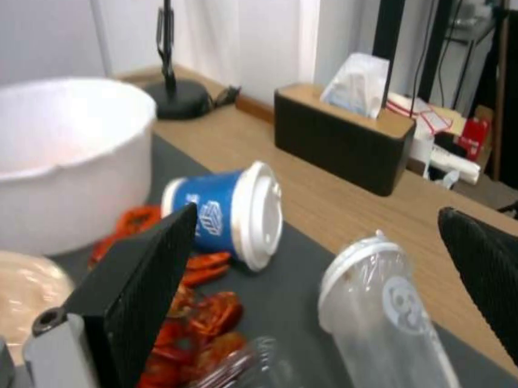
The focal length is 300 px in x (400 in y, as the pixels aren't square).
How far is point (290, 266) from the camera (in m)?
0.35
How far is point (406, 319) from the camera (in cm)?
21.7
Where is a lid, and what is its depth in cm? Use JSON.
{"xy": [257, 195], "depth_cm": 30.0}
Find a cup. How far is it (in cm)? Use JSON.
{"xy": [372, 312], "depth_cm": 22.4}
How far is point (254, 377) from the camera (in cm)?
24.8
